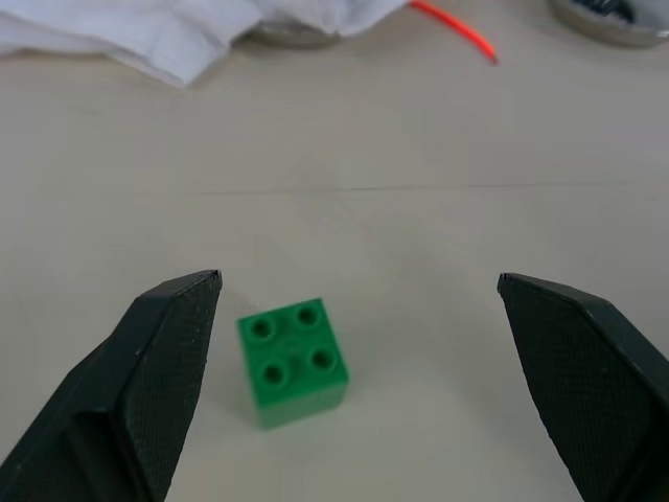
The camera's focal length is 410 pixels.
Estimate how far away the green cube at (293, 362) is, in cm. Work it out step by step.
Actual size ≈ 3.2 cm
Edges: (248, 375), (340, 350)
Size in the image = sqrt((340 - 248)^2 + (375 - 350)^2) = 95 px
Depth = focal length * actual size / size in the image = 410 * 3.2 / 95 = 13.8 cm
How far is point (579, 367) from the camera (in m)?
0.07
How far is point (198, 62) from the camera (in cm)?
29.9
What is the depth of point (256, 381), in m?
0.14
